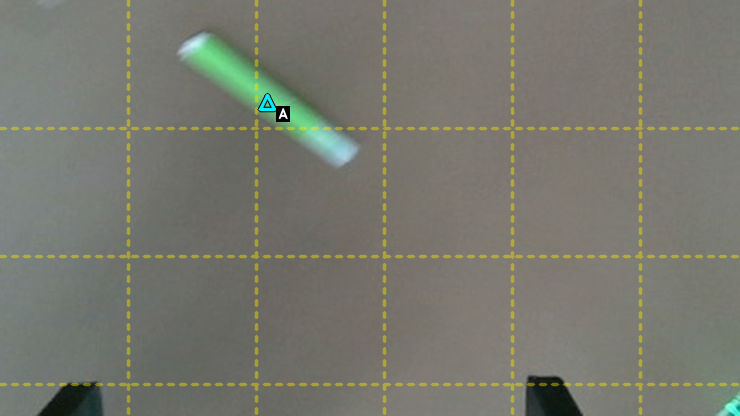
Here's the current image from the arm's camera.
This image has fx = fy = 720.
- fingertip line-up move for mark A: 0.05 meters left, 0.05 meters up
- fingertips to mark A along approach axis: 0.32 meters
